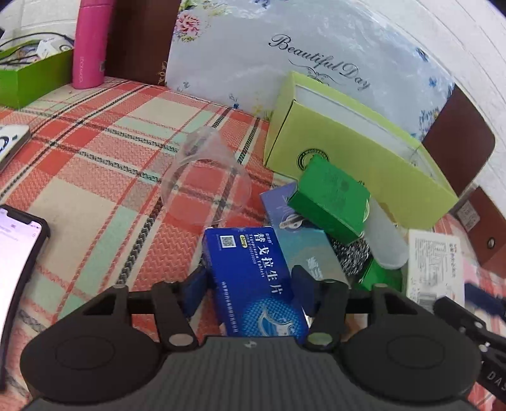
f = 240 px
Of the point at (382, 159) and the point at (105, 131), the point at (382, 159) is higher.
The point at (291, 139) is 50 millimeters above the table.
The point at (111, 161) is 0 millimeters above the table.
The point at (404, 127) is 98 millimeters above the table.
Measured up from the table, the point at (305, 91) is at 67 millimeters.
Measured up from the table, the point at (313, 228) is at 35 millimeters.
